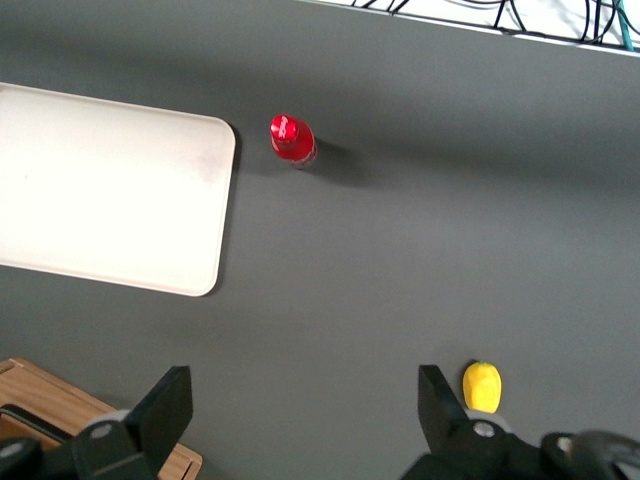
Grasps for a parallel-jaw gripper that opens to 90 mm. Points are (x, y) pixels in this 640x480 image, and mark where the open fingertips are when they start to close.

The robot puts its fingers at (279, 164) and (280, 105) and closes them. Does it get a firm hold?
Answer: Yes

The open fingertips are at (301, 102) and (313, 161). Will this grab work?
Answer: No

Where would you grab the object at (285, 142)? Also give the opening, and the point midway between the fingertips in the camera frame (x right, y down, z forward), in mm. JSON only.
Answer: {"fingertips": [[266, 150], [312, 125]], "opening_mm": 57, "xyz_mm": [-39, -111, 420]}

